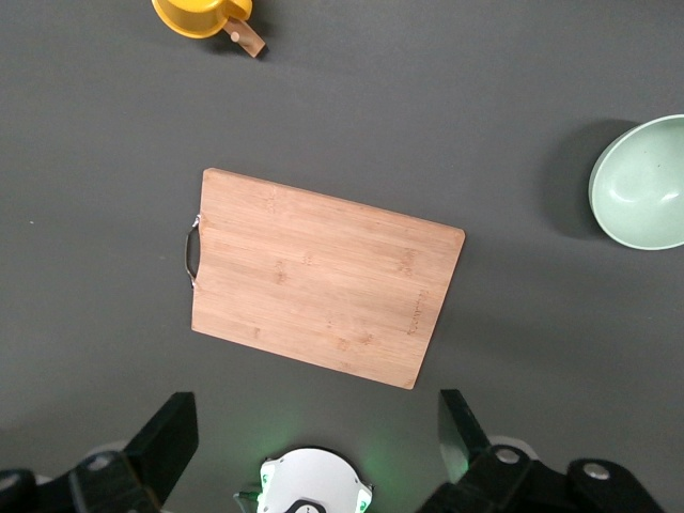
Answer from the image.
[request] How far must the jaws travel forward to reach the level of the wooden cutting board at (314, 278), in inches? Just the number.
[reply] 15.1
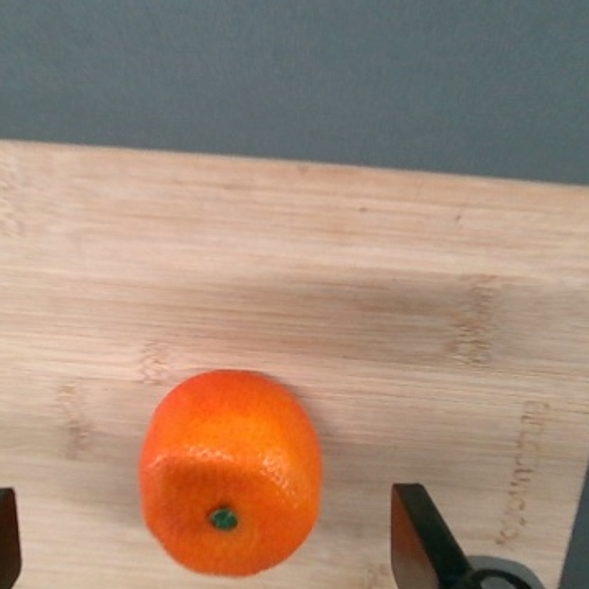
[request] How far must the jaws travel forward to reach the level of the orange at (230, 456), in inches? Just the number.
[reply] 1.8
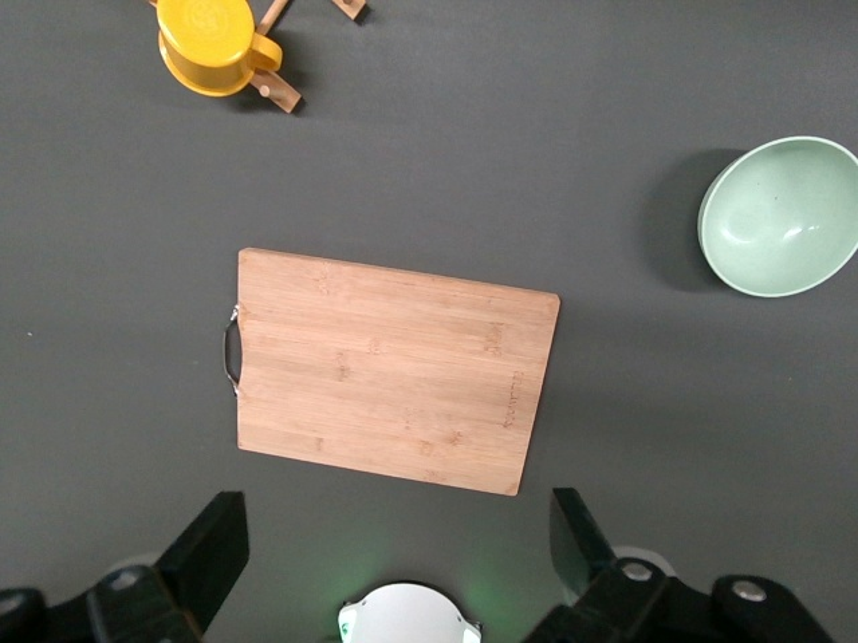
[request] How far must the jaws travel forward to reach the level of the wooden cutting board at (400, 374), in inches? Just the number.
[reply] 15.6
